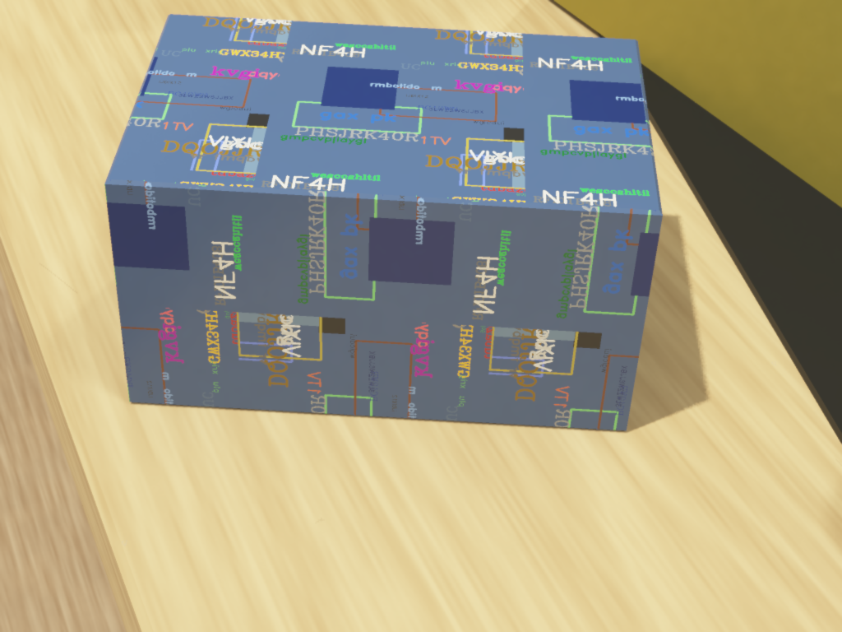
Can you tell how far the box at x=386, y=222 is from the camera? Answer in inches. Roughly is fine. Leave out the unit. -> 13
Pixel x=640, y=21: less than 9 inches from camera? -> Nope
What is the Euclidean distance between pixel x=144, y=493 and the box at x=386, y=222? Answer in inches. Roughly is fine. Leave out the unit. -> 3
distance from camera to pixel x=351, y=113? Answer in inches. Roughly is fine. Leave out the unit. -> 14
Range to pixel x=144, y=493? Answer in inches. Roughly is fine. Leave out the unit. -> 13
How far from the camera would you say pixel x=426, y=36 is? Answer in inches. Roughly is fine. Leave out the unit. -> 15
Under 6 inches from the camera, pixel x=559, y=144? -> Nope
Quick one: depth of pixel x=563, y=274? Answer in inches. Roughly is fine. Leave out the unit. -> 13
